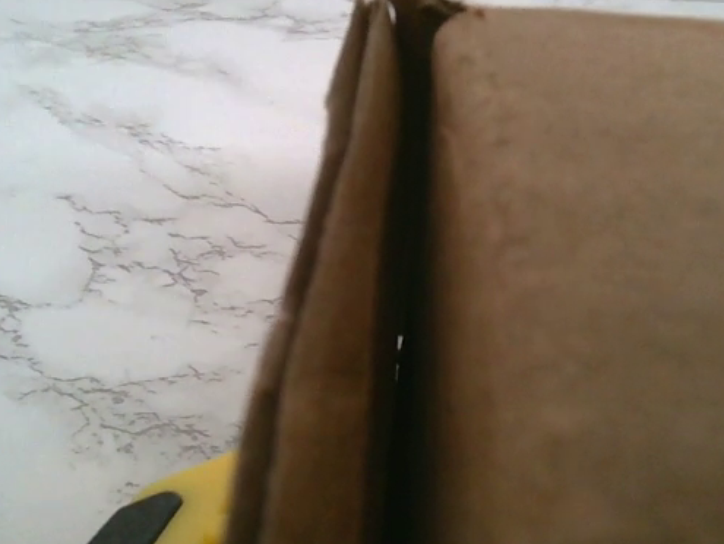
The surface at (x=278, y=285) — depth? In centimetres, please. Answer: That's 21.6 centimetres.
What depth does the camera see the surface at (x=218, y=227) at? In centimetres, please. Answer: 23.2 centimetres from the camera.
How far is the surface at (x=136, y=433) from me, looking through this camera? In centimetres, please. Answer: Around 18.1 centimetres.
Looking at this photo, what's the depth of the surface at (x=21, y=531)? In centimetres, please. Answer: 16.4 centimetres, roughly.
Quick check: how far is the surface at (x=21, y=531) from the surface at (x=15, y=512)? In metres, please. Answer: I get 0.006 metres.
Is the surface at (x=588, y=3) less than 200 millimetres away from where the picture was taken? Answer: no
